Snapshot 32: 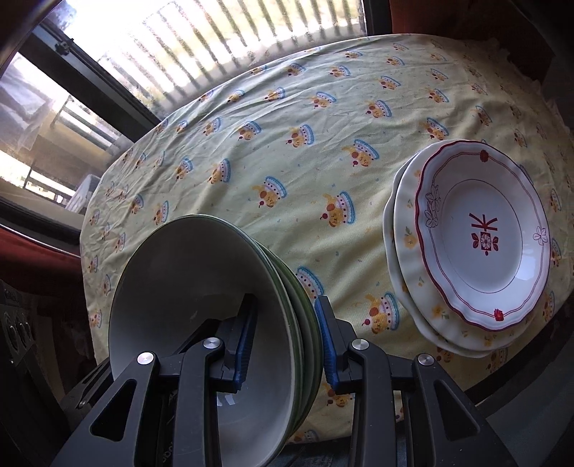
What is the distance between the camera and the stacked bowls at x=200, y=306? 0.138 meters
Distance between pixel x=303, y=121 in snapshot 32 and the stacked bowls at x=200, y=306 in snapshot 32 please 0.257 meters
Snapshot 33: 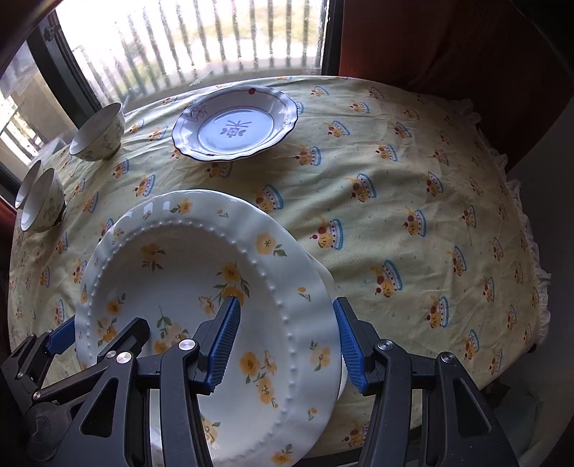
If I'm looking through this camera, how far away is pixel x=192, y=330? 0.133 meters
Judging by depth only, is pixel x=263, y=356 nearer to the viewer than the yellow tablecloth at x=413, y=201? yes
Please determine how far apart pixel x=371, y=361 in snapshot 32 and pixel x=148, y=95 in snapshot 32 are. 2.359 meters
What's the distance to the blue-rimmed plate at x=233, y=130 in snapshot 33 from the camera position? 0.285 meters
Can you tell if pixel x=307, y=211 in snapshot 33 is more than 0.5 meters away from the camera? no
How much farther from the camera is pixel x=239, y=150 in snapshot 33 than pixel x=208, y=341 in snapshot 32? 0.191 meters
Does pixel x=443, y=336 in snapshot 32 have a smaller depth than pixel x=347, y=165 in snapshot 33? yes
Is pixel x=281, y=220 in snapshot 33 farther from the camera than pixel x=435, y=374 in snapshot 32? yes
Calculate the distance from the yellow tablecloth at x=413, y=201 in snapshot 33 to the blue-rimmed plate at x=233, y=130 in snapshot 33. 0.270 meters
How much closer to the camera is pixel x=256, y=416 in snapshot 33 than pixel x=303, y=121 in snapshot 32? 0.168 meters
